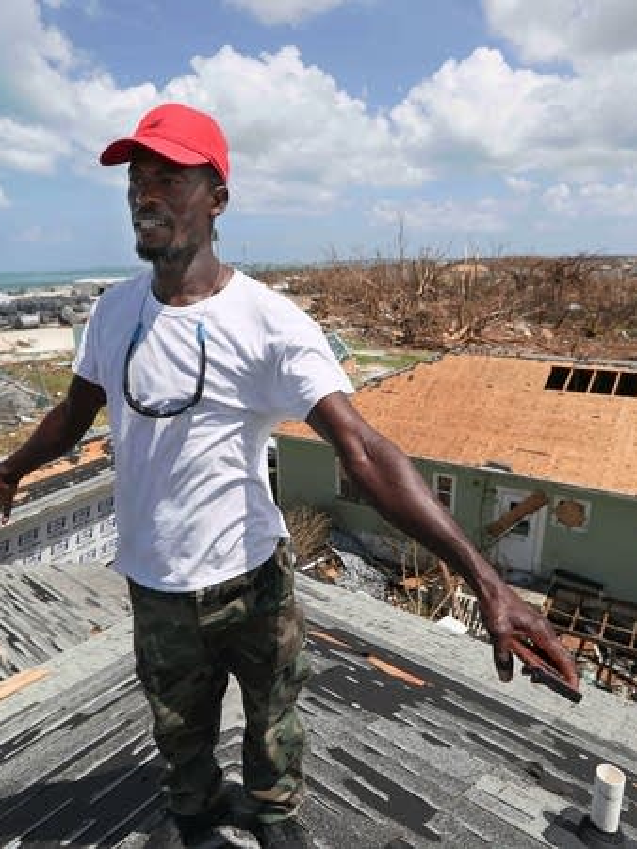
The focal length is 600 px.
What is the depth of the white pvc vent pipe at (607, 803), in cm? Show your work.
Edge pixels: (612, 764), (603, 832)
True span ≈ 32.2 cm
Span in the image = sqrt((612 - 603)^2 + (832 - 764)^2) = 69 px
Distance from the camera = focal length * true span / span in the image = 600 * 32.2 / 69 = 280.0 cm
